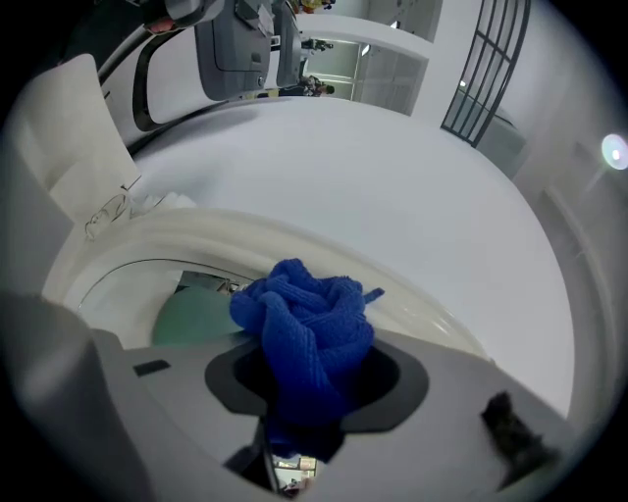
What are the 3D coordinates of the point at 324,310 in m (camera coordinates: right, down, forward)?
(0.005, 0.034, 0.083)

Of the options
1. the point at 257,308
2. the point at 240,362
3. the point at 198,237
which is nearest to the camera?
the point at 240,362

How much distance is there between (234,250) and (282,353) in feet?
0.276

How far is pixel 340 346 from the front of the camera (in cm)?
6.8

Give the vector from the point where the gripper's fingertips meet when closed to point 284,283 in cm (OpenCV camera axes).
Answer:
(-1.3, -3.3, -1.7)

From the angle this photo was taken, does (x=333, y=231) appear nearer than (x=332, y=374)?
No

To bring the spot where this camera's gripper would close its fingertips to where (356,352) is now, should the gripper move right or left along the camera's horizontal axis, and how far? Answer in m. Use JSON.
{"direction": "right", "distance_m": 0.028}

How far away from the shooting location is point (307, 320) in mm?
75

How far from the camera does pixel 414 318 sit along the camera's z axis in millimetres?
89

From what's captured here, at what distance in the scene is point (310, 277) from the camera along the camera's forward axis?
0.324ft

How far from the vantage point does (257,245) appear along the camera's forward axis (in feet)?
0.366

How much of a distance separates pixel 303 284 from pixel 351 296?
32 millimetres

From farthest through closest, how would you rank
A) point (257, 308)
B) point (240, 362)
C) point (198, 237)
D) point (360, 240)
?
point (360, 240)
point (198, 237)
point (257, 308)
point (240, 362)

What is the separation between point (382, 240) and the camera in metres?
0.172

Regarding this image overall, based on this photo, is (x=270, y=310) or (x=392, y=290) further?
(x=392, y=290)

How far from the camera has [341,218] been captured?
0.186m

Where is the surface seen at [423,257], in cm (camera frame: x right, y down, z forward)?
(13.5, 0.7, 16.3)

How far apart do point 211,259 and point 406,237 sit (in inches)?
8.71

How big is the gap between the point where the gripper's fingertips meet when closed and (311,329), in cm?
3.9

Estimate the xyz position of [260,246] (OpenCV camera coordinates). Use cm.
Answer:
(-4.3, -0.4, 11.1)

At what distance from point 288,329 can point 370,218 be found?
17.2 centimetres

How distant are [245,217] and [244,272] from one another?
50mm

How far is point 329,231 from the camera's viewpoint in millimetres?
175

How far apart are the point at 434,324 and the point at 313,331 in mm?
91

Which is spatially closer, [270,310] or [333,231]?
[270,310]

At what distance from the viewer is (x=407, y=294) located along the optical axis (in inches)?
3.87

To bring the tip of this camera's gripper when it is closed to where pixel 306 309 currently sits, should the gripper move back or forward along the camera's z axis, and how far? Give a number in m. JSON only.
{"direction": "back", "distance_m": 0.024}
